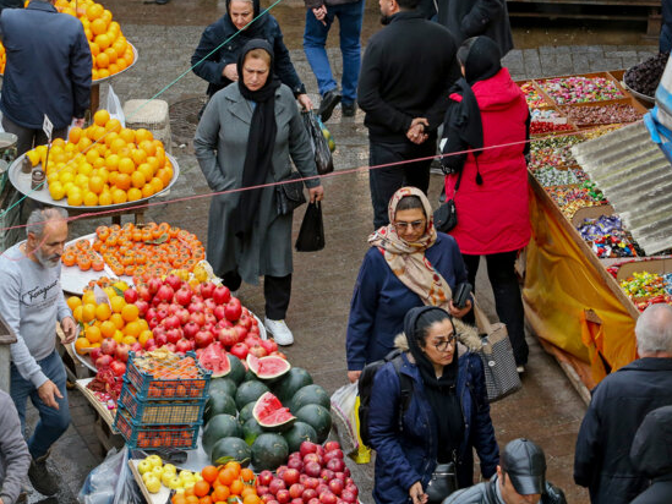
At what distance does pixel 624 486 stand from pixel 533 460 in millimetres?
1413

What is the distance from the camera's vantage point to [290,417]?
38.8 ft

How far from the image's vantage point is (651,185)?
1542cm

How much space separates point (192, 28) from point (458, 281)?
13.1 meters

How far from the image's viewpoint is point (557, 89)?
18617mm

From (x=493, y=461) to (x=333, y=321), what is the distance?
5.45 meters

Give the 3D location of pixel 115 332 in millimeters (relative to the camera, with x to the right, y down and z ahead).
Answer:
(-1299, 473, 13350)

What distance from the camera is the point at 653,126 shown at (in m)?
10.1

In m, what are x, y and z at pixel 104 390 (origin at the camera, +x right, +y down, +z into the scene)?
(-1.29, 0.78, 12.65)

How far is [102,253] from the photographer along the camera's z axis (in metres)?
15.1

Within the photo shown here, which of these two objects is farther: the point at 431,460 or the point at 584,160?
the point at 584,160

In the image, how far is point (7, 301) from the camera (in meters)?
11.9

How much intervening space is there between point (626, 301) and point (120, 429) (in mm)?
3354

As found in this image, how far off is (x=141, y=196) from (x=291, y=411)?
390 cm

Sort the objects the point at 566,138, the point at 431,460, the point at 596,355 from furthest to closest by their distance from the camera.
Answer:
the point at 566,138
the point at 596,355
the point at 431,460

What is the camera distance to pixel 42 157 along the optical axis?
53.7 ft

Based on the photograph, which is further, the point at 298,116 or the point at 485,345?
the point at 298,116

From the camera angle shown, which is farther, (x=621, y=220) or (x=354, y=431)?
(x=621, y=220)

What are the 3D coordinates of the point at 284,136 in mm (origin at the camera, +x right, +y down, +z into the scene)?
(-336, -755, 14770)

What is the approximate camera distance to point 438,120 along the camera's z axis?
52.0 ft

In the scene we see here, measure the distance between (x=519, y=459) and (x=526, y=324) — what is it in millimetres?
7684

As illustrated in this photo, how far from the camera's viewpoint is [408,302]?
1181 cm

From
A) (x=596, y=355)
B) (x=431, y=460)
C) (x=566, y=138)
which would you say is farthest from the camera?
(x=566, y=138)
